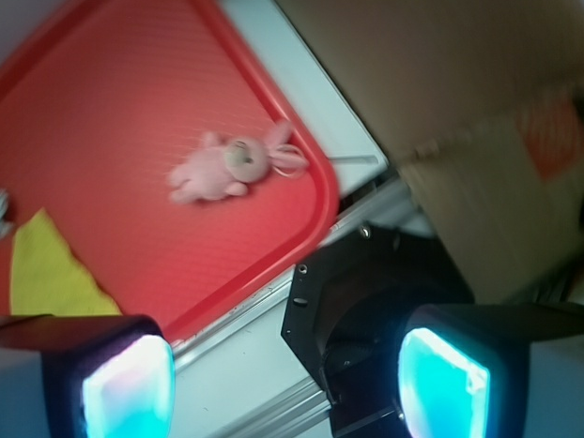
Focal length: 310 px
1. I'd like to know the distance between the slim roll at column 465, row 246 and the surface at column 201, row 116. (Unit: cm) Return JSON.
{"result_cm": null}
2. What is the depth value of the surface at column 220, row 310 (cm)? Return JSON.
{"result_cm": 27.1}
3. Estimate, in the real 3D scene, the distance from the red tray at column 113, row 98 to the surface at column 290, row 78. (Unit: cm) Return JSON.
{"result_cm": 15.8}
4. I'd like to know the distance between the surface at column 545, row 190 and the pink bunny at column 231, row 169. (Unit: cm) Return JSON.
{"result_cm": 27.3}
